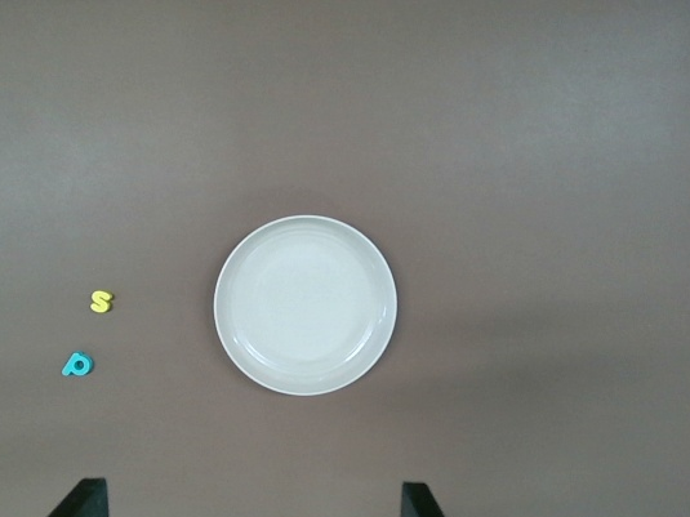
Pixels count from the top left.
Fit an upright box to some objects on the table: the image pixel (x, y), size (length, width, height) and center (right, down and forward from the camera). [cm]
- white plate: [305, 304]; [19.4, 19.3, 1.6]; [-4.4, 5.3, 55.2] cm

